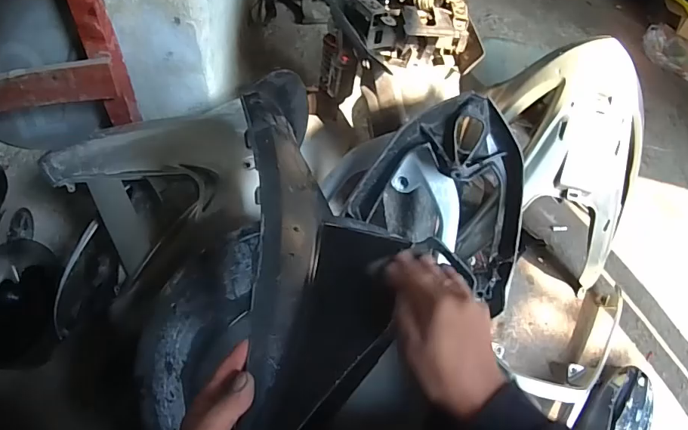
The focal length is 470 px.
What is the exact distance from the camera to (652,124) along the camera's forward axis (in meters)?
1.307

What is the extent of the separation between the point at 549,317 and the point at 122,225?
0.845m

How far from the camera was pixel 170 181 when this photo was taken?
2.324 feet

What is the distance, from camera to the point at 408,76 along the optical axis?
0.741 metres

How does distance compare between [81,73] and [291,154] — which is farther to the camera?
[81,73]

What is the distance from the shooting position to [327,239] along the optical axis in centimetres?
43.7

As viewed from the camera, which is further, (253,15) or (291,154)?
(253,15)

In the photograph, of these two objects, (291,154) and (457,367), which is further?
(291,154)

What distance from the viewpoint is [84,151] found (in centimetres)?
66.3

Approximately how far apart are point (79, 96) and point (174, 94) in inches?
8.12

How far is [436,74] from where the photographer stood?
75.4cm

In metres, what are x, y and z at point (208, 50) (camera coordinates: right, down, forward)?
(-0.255, -0.328, 0.843)

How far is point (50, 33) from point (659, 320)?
1479 millimetres

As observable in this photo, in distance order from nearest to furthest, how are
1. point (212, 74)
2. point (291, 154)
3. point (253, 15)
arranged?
point (291, 154)
point (212, 74)
point (253, 15)

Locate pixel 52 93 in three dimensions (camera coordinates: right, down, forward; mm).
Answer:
(-561, -260, 764)

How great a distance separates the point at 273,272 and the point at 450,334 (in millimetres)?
149

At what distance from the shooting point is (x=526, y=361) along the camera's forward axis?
2.752 feet

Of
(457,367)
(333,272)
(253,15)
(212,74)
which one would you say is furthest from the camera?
(253,15)

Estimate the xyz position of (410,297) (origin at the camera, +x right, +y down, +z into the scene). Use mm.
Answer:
(54, 65, 370)

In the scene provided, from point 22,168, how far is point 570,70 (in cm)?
117.3

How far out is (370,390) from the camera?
0.571 m

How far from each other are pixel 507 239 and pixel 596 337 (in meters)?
0.365

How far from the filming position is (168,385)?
54.3 cm
